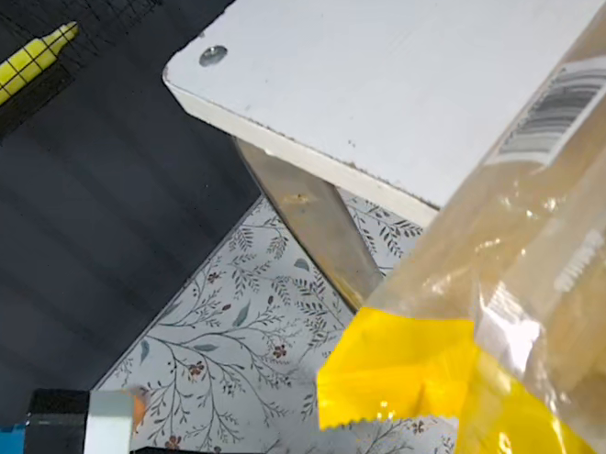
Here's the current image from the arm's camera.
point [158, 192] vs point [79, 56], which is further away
point [158, 192]
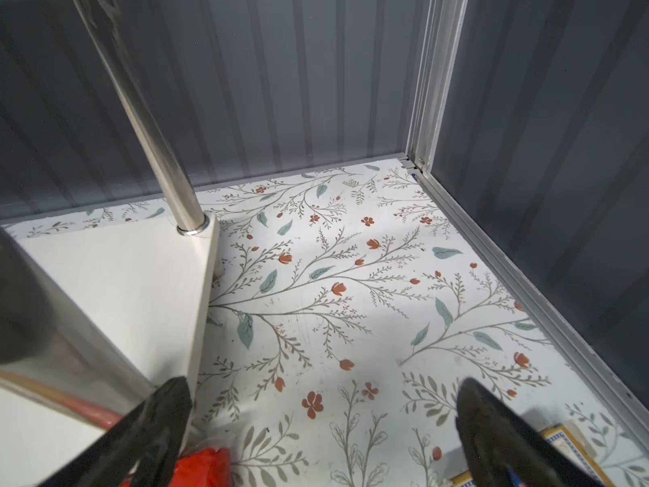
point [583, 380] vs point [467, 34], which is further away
point [467, 34]
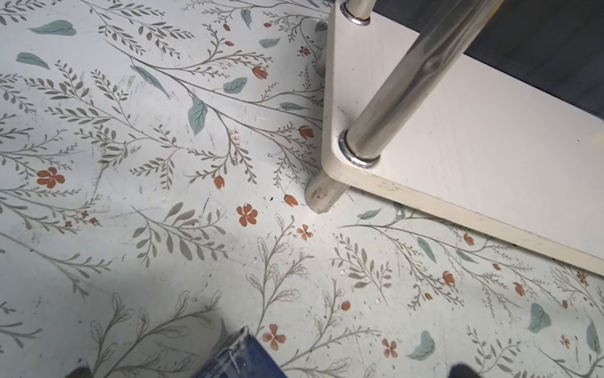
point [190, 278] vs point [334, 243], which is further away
point [334, 243]
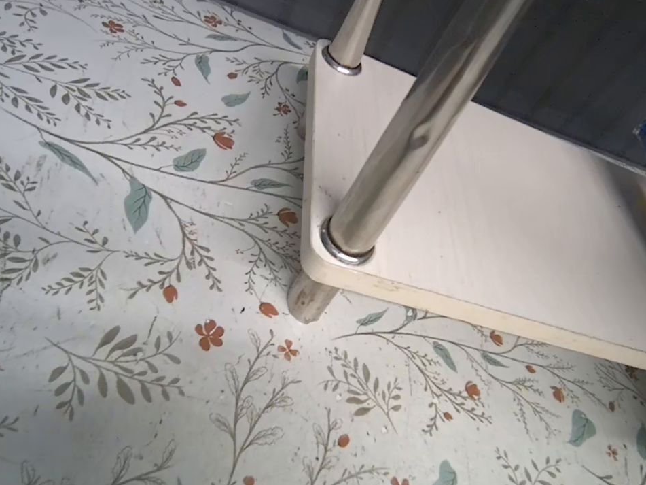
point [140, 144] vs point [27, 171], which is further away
point [140, 144]
